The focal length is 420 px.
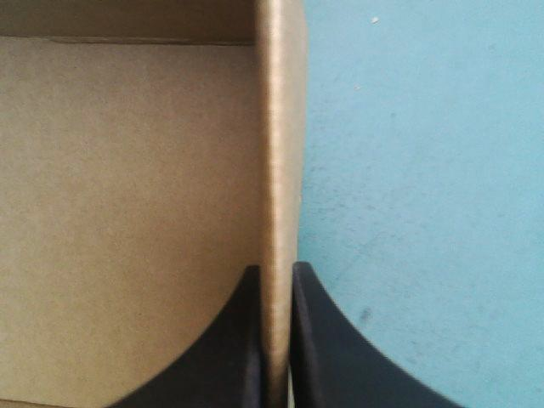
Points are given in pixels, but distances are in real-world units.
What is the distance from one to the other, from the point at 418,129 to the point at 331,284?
129mm

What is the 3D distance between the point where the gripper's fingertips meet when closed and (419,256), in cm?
21.0

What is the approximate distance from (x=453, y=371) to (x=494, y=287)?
65 mm

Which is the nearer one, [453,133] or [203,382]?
[203,382]

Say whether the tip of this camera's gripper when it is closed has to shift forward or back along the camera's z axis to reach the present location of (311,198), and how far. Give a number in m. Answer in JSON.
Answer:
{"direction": "forward", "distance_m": 0.183}

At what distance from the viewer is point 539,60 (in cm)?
31.3

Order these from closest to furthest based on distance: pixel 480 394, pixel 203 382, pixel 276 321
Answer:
pixel 203 382 → pixel 276 321 → pixel 480 394

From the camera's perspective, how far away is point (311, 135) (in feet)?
1.011

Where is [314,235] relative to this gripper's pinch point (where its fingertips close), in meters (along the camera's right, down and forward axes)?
(0.030, 0.005, 0.181)

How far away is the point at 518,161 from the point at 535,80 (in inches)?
2.43

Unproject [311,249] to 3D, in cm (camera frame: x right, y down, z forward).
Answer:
(2.9, 4.7, 30.3)

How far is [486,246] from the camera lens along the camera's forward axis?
30.4 centimetres

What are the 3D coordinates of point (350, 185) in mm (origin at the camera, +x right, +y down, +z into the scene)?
(58, 1, 306)

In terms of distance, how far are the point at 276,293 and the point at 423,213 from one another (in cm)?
24.4

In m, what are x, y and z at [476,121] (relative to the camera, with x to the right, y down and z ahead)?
(0.150, -0.046, 0.310)

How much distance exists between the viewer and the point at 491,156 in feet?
1.011

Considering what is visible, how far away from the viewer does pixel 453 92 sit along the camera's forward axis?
1.020 feet

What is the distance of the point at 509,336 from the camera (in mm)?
299

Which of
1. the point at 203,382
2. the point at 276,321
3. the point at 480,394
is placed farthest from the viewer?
the point at 480,394

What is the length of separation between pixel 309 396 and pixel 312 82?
0.880 feet

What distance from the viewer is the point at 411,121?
1.015ft

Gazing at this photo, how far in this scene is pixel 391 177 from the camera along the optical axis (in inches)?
12.07

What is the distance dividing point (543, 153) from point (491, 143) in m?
0.038

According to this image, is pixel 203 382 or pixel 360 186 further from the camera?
pixel 360 186

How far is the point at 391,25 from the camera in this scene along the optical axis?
12.36 inches

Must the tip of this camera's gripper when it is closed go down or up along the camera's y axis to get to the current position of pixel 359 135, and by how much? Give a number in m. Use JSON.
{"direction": "up", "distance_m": 0.068}

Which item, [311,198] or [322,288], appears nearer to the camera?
[322,288]
